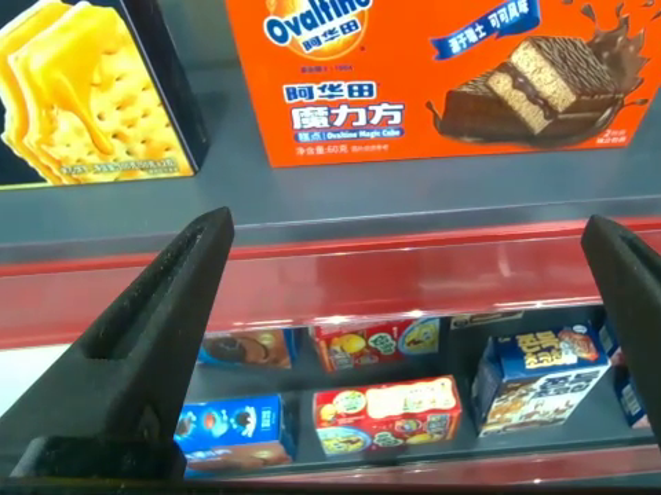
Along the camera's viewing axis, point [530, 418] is 470mm out.
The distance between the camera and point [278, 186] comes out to 249mm.
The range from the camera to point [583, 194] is 227mm.
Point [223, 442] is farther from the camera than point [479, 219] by 231mm.
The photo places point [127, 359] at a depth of 81mm.
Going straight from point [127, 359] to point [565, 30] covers 222mm.
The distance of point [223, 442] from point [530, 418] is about 323mm.
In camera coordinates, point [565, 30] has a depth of 201mm.
